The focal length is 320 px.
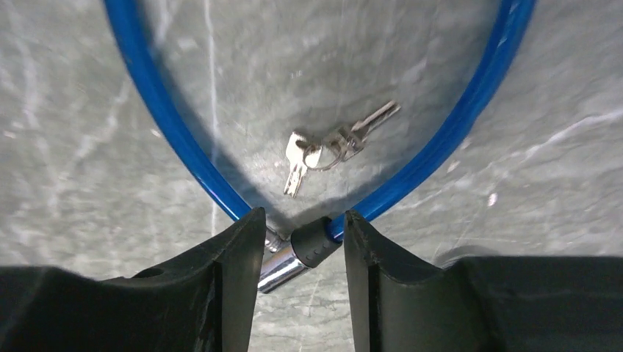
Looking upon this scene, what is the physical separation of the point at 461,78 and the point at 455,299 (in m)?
0.133

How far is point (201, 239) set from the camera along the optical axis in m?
0.213

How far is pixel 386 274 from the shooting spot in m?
0.068

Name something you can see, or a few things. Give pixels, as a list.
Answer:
- blue cable lock (181, 139)

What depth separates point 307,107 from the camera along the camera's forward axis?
0.521 feet

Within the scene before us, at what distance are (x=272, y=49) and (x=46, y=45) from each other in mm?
115

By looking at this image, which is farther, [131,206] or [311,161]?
[131,206]

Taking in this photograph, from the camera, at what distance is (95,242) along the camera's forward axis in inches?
8.94

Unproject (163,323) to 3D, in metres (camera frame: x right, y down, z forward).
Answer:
(-0.026, 0.025, 0.053)

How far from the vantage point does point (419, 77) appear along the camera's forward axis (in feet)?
0.477

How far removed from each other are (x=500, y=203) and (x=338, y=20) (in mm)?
129

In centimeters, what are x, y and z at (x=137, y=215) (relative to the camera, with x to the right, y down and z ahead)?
(-11.9, 2.7, 20.9)

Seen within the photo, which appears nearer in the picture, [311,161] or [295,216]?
[311,161]

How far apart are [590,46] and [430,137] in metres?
0.073

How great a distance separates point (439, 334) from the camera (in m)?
0.039

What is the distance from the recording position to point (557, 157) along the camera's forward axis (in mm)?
157

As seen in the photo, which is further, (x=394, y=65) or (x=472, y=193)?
(x=472, y=193)

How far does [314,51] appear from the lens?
145 millimetres
